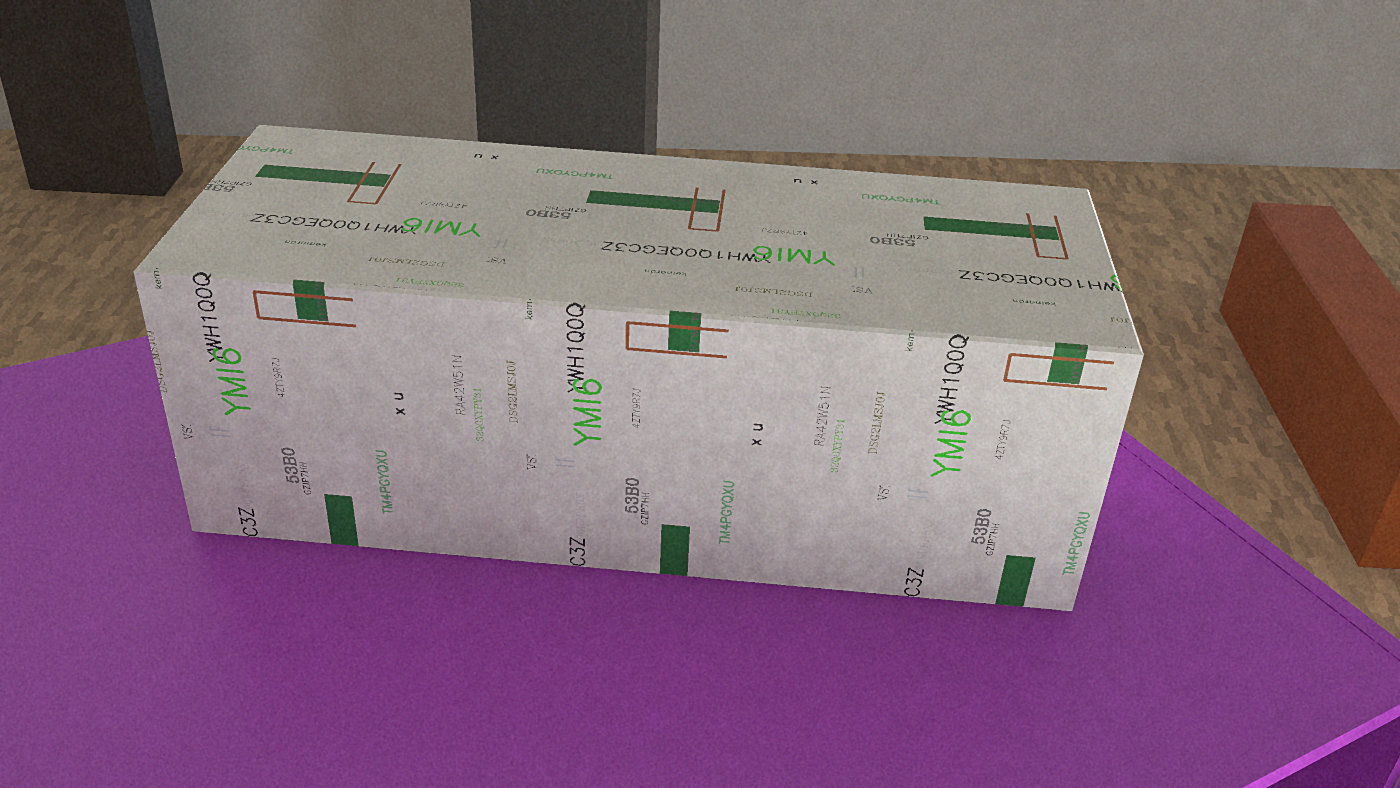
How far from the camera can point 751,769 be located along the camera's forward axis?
27.4 cm

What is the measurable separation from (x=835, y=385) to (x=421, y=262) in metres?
0.092

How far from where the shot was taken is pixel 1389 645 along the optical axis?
31.0 cm

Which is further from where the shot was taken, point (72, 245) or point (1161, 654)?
point (72, 245)

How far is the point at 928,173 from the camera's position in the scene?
2.894 metres

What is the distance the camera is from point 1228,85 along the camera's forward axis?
2892mm

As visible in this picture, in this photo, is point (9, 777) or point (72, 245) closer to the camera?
point (9, 777)

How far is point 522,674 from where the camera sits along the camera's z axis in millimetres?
292

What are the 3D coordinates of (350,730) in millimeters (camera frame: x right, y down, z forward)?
(-72, 69, 278)

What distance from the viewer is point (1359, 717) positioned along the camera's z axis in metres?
0.293

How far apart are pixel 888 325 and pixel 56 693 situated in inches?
7.44

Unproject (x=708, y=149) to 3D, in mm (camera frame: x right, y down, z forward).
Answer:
(18, -532, 2943)

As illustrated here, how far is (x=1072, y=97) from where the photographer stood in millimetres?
2897

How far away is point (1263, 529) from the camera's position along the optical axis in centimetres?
197.2

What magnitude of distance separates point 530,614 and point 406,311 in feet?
0.247

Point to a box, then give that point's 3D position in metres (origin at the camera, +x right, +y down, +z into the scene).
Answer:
(645, 363), at (-0.011, -0.006, 0.285)

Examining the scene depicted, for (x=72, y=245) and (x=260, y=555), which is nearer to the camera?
(x=260, y=555)

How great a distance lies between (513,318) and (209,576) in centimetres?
9.9
